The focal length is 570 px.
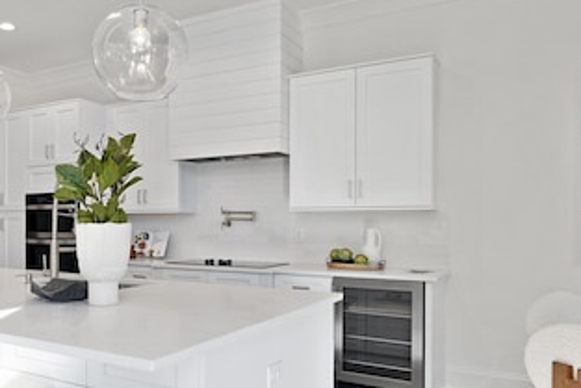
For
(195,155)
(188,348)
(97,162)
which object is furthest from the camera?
(195,155)

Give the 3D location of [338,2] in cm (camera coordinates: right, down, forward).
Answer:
(34, -148, 469)

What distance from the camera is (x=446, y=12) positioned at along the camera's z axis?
14.8 feet

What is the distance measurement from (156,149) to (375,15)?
2.12 meters

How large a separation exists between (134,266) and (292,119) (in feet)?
5.92

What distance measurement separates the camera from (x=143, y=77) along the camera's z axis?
2.25m

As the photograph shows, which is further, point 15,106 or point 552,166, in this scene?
point 15,106

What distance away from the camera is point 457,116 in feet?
14.6

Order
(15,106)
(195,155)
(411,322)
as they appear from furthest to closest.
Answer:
(15,106) > (195,155) > (411,322)

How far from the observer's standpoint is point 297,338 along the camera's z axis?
239cm

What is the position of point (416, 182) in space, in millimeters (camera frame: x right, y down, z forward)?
(844, -70, 4268)

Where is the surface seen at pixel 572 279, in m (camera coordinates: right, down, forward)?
(1.77, 0.56, 4.11)

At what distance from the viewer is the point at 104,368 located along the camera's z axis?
6.09 ft

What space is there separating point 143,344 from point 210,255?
12.0ft

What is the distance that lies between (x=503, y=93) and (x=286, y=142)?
59.8 inches

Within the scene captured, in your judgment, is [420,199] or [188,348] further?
[420,199]

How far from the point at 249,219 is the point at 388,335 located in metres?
1.57

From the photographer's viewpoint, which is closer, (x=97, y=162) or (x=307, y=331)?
(x=97, y=162)

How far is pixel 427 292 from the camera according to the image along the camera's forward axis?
393cm

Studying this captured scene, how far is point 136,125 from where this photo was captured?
524cm

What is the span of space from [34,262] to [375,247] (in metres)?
3.32

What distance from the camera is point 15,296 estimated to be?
2314 mm

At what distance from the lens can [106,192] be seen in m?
2.17
